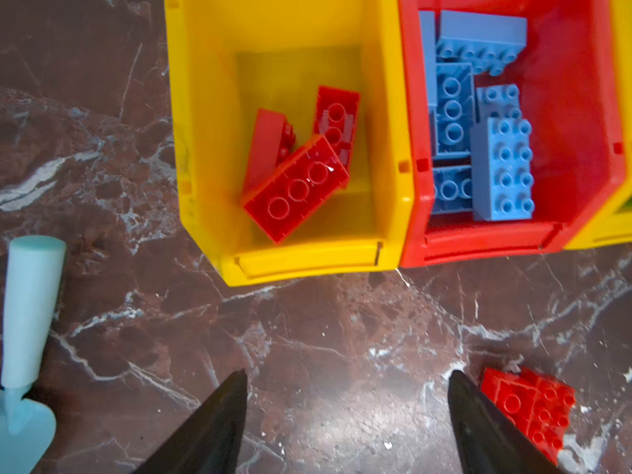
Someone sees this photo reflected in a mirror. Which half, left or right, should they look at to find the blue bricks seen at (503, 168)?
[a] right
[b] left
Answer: [b] left
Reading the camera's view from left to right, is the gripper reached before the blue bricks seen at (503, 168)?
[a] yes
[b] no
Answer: [a] yes
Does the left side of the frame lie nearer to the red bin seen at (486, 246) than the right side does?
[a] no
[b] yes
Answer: [a] no
